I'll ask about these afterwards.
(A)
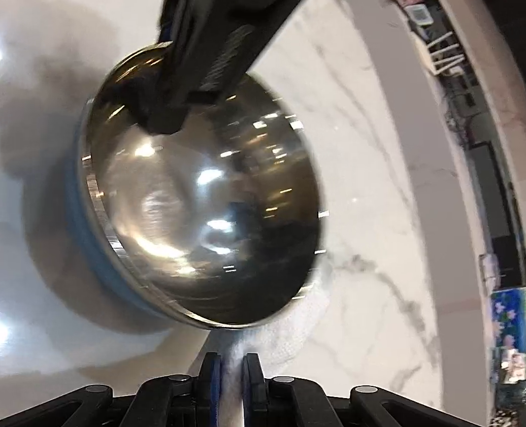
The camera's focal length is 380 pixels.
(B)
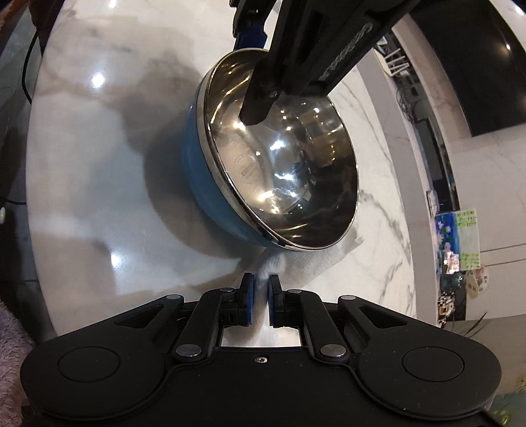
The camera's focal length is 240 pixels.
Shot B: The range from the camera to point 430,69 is 1.423 m.
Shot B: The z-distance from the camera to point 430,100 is 1.515 m.
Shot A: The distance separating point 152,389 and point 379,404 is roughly 0.056 m.
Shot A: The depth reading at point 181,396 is 0.090 m.
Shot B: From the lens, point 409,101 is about 1.664 m away.
